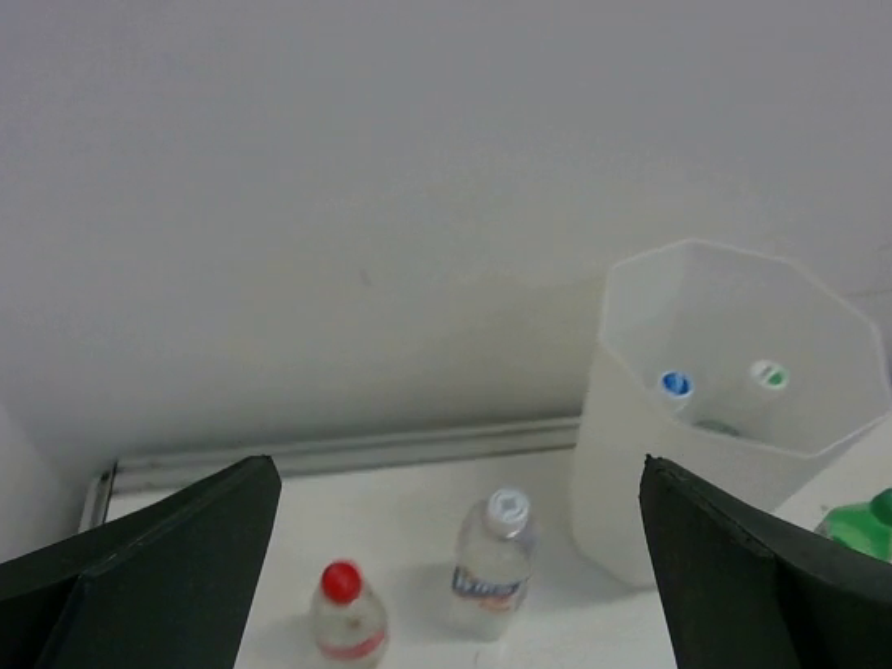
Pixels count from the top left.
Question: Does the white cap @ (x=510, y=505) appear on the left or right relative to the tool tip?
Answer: right

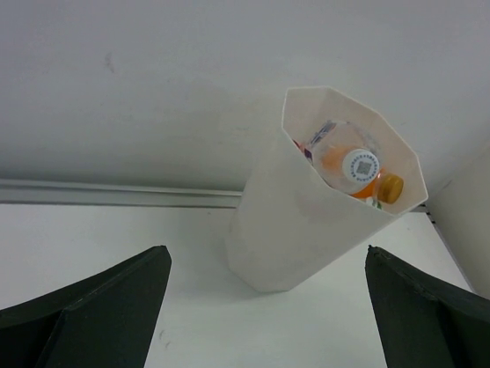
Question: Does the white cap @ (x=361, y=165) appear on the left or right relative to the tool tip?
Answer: right

